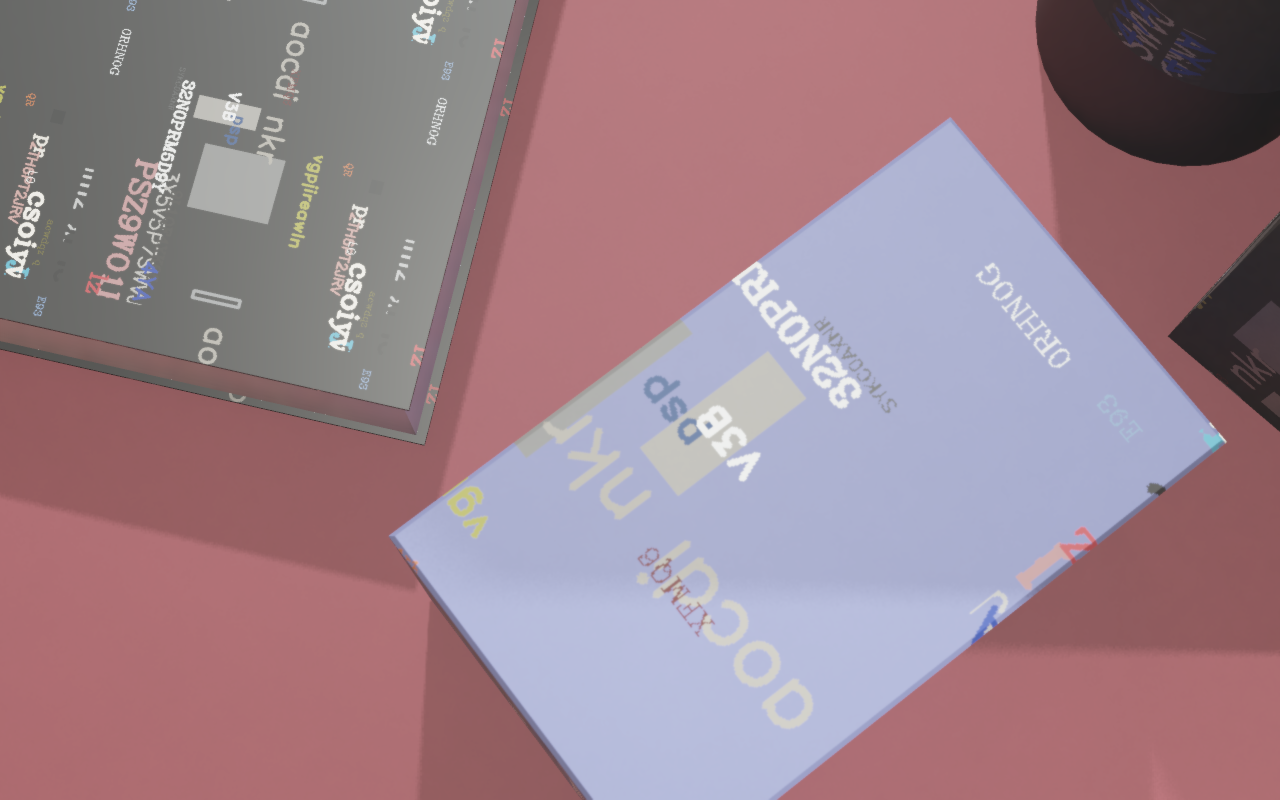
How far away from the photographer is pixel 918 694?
39.8cm

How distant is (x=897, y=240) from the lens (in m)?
0.341

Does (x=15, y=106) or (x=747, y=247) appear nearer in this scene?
(x=15, y=106)

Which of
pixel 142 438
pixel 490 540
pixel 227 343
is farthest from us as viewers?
pixel 142 438

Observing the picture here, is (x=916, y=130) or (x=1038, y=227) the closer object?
(x=1038, y=227)

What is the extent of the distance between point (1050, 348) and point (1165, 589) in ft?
0.286

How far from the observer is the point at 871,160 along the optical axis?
0.422 metres

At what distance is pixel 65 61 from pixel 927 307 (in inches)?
6.72

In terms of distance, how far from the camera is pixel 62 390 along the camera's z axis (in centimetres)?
41.0

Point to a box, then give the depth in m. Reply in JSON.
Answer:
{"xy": [806, 491], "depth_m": 0.331}

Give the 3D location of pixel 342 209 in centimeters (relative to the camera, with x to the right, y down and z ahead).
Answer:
(-5.5, -3.5, 38.6)

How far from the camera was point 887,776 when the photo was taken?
1.294 ft

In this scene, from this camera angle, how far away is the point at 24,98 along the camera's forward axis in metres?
0.390

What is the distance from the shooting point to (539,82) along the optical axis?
1.396 ft

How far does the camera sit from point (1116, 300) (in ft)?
1.365

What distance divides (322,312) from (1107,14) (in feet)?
0.507

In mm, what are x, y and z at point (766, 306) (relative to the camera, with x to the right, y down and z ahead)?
(21, -15, 338)

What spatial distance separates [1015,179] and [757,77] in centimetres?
5.6
